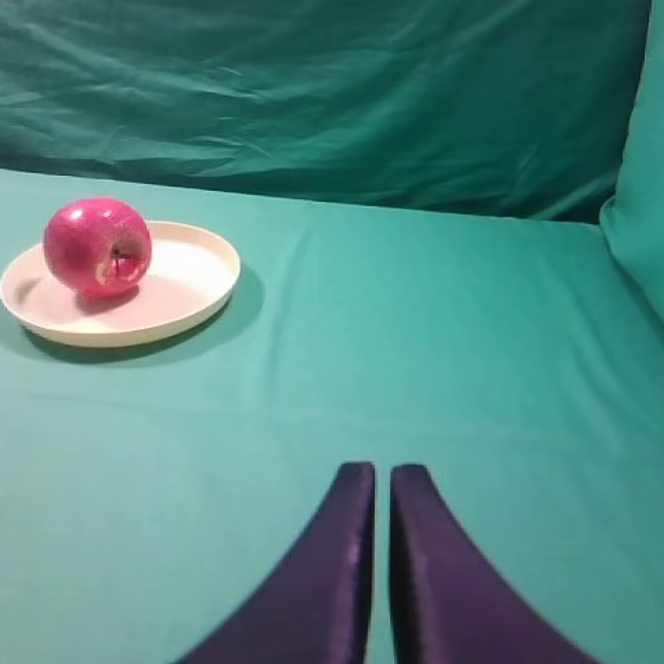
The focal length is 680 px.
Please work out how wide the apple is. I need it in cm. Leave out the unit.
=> 8.1
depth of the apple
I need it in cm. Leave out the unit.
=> 52.1
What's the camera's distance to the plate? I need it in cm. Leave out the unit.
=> 60.4
